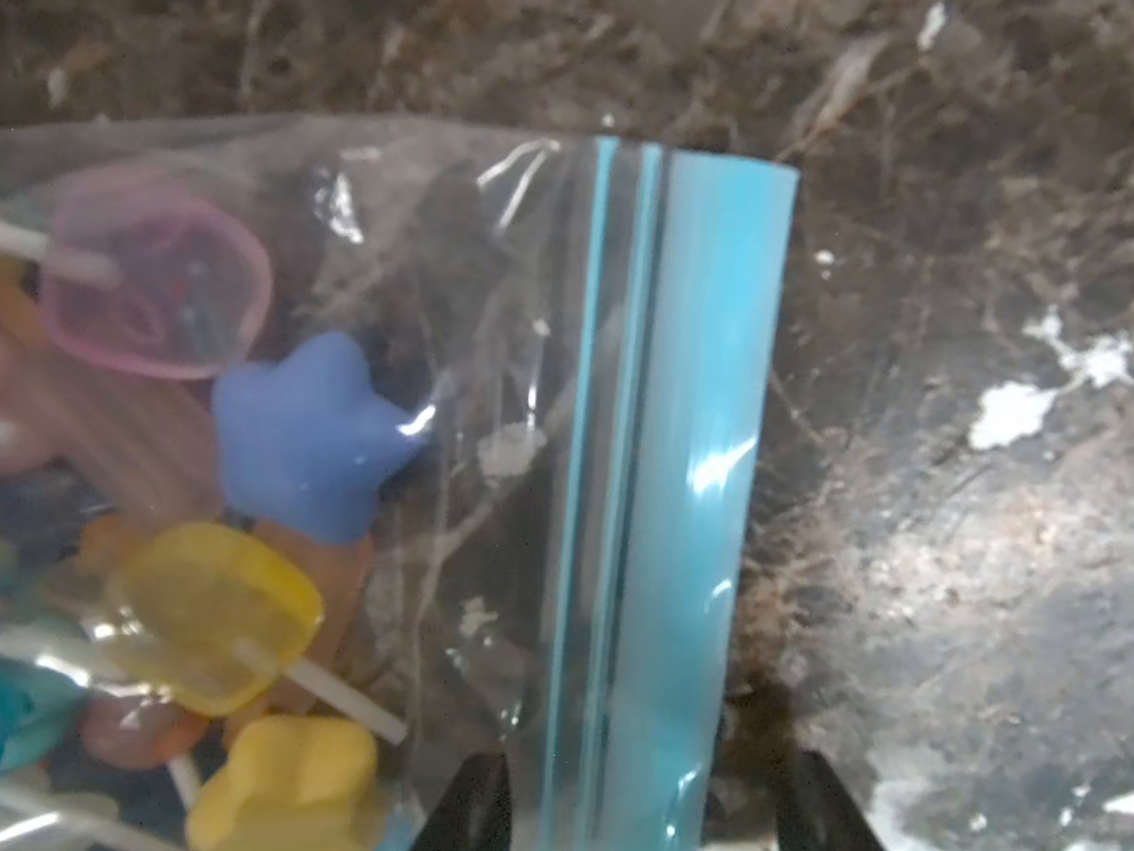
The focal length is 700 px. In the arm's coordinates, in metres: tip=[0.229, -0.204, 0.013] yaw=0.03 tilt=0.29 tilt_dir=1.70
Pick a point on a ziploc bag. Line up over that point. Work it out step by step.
Ziploc bag: pixel (357, 387)
Where the gripper would land: (641, 778)
Offset right in the picture ≈ -0.034 m
Offset up in the picture ≈ 0.053 m
Picture right, in the arm's axes = (cos(yaw), sin(yaw)) = (cos(0.03), sin(0.03)) = (1.000, 0.030)
Picture up, in the arm's axes = (-sin(yaw), cos(yaw)) = (-0.030, 1.000)
Move = offset right * picture right + offset up * picture up = -0.034 * (1.000, 0.030) + 0.053 * (-0.030, 1.000) = (-0.036, 0.052) m
New position = tip + move = (0.229, -0.204) + (-0.036, 0.052) = (0.193, -0.152) m
Length of the move = sqrt((-0.036)^2 + 0.052^2) = 0.063 m
Lined up to begin with (within 0.02 m)? 0.063 >= 0.02, so no
